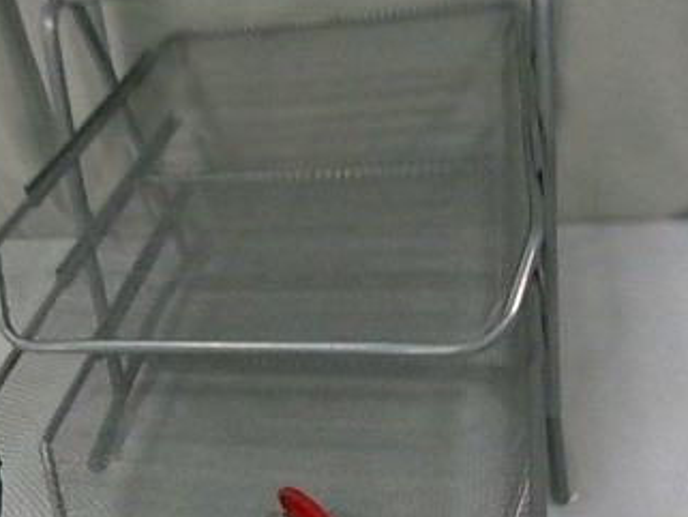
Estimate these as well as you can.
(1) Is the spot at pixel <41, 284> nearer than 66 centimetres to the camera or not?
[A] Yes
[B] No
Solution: A
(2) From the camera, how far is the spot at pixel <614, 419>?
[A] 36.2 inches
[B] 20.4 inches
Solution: B
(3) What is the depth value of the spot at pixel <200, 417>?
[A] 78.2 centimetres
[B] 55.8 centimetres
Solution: B
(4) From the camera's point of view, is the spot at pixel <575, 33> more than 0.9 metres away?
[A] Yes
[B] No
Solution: B
